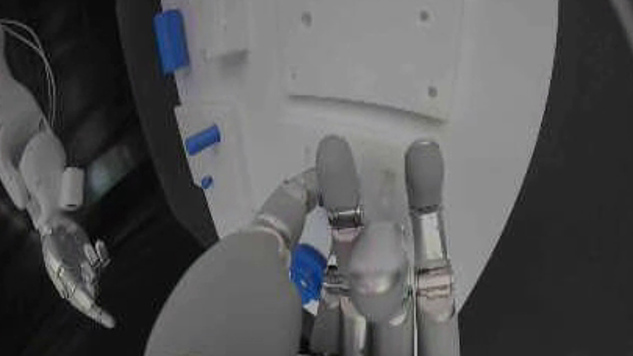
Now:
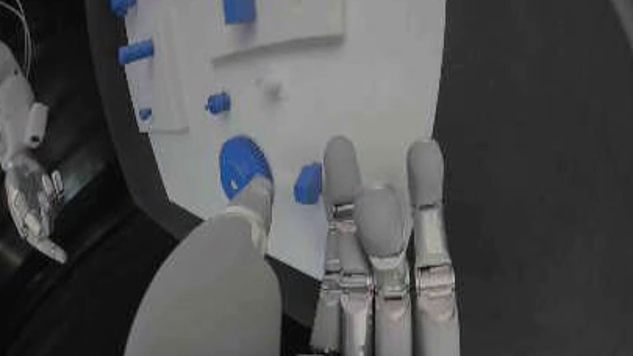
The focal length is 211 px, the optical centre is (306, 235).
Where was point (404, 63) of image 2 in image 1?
[459, 259]
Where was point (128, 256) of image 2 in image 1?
[161, 253]
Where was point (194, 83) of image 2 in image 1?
[265, 180]
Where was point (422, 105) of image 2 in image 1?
[464, 285]
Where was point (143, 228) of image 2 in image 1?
[174, 225]
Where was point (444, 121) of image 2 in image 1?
[476, 294]
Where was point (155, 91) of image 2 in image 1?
[218, 165]
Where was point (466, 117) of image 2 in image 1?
[491, 297]
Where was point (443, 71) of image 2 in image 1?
[484, 269]
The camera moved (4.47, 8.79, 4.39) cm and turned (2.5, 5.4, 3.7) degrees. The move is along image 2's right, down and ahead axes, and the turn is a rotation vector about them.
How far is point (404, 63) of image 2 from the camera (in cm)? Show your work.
In image 1: (459, 259)
Lens distortion: too large to triangulate
Depth ≈ 9.3 cm
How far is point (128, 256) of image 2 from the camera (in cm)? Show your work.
In image 1: (161, 253)
Lens distortion: too large to triangulate
Depth ≈ 86.5 cm
